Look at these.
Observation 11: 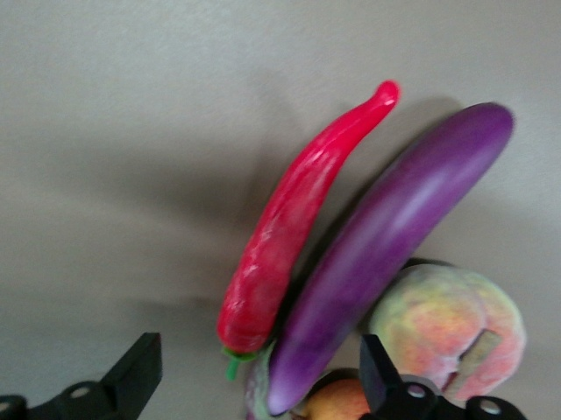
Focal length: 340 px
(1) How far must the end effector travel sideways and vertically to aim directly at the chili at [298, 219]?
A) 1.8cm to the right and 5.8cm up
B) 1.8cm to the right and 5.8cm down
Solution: A
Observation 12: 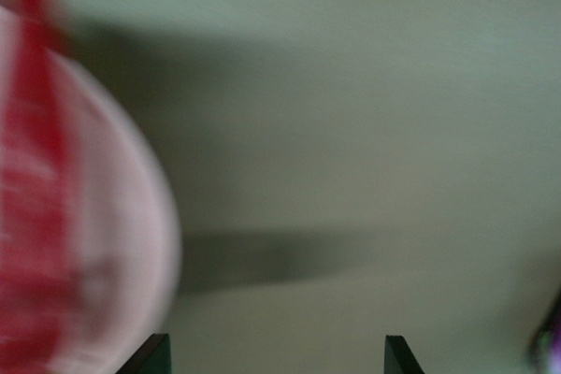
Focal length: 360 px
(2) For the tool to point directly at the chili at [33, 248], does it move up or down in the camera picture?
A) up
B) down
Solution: A
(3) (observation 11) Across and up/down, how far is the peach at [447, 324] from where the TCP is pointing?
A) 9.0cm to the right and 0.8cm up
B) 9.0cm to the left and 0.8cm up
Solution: A
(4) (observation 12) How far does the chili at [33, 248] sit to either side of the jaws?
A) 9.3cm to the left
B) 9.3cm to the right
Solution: A
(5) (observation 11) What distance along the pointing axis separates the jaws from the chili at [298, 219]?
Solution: 1.2cm
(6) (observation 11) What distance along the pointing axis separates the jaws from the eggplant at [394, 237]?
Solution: 0.6cm
